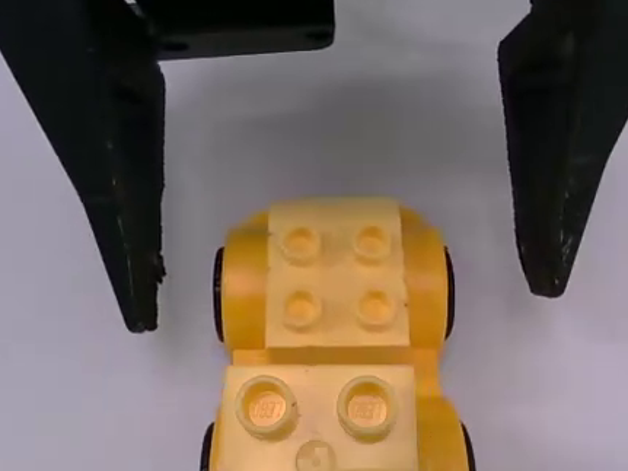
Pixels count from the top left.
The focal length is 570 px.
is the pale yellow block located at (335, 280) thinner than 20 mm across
No
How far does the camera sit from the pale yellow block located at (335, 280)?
It's 129 mm away.
